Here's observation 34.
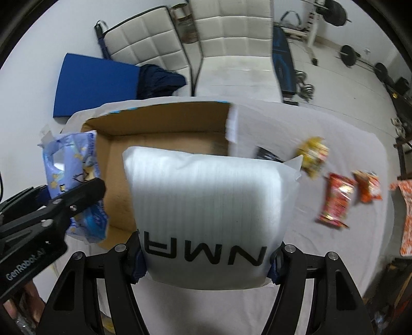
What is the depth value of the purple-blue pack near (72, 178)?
3.7 inches
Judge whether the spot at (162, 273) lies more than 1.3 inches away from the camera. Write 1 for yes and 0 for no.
1
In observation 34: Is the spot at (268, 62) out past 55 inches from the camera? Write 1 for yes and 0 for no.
0
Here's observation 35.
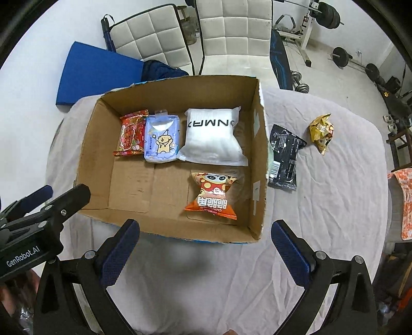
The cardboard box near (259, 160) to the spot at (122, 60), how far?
30.6 inches
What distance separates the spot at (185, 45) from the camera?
24.8 inches
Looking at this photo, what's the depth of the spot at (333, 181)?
10.5 inches
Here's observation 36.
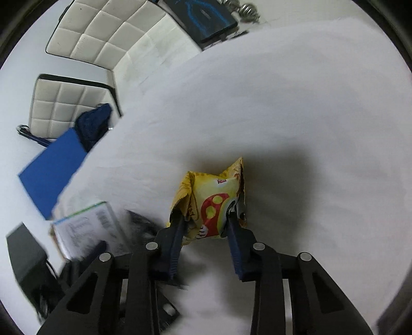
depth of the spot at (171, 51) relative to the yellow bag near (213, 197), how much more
12.8 inches
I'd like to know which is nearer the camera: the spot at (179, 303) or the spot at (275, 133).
The spot at (275, 133)
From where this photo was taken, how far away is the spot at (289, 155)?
4.3 inches
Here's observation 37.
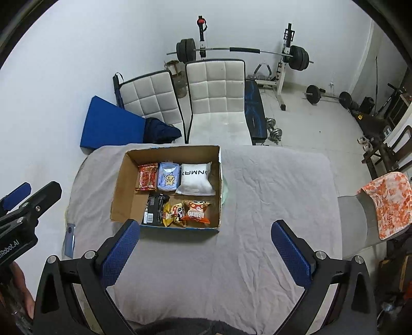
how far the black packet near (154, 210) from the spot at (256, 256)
14.0 inches
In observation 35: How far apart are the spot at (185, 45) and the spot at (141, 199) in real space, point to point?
31.4 inches
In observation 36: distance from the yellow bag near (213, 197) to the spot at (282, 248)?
3.6 inches
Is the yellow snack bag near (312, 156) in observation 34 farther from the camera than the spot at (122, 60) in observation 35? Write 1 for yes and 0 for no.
0
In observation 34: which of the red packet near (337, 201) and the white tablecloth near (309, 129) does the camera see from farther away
The white tablecloth
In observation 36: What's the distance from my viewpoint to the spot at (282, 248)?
5.1 inches
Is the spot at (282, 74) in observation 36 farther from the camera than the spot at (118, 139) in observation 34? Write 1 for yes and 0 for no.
0
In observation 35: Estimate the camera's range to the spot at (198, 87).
10.1 inches
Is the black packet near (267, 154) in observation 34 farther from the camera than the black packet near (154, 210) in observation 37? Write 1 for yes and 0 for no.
0
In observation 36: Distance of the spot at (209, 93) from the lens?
4.8 inches
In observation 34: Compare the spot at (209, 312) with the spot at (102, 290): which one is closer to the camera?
The spot at (209, 312)
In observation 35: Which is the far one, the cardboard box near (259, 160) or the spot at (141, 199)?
The spot at (141, 199)
